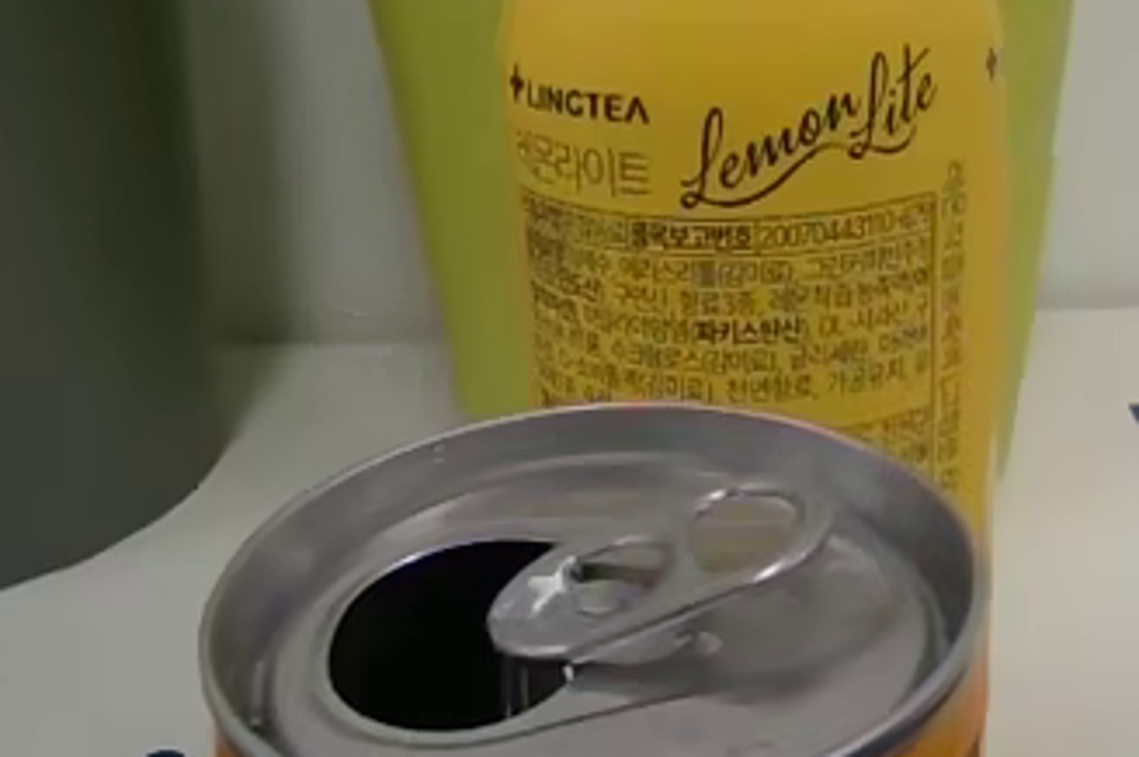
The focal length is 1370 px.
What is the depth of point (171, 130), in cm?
36.9
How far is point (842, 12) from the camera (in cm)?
14.2
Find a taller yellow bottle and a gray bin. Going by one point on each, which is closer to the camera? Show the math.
Taller yellow bottle: pixel (751, 95), depth ≈ 14.1 cm
Gray bin: pixel (32, 213), depth ≈ 32.3 cm
Compare the depths: 14.1 < 32.3
Closer: taller yellow bottle
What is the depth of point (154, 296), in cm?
36.7
